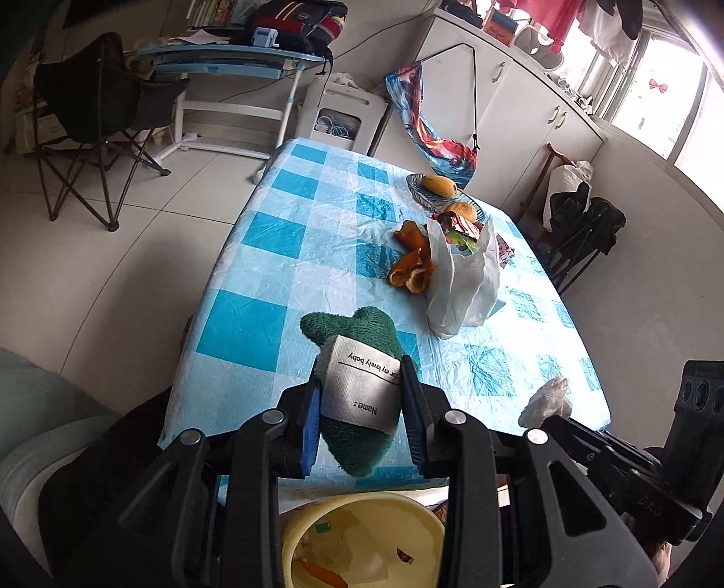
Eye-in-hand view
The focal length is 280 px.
> What is the depth value of the yellow bin at (362, 511)?
14.0 inches.
> Estimate how far from the lens the point at (351, 464) is.
3.6 inches.
> From this vantage point, how far off is the fuzzy green toy at (362, 389)?
3.8 inches.
